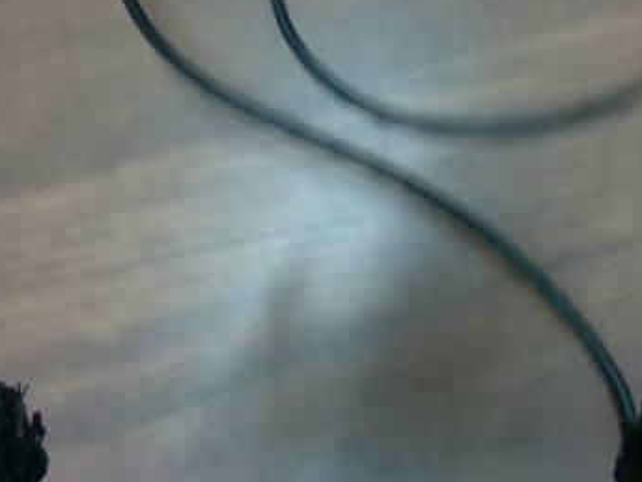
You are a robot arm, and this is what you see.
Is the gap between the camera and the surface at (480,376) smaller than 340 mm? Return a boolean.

true

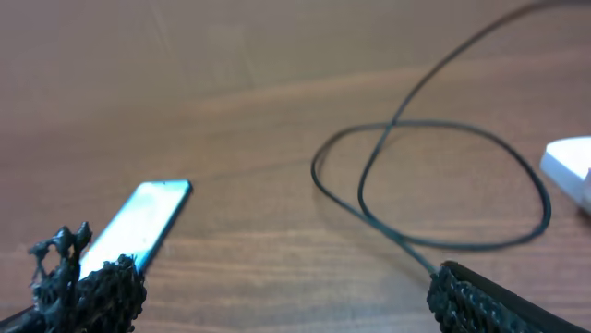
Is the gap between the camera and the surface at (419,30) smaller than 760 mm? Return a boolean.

true

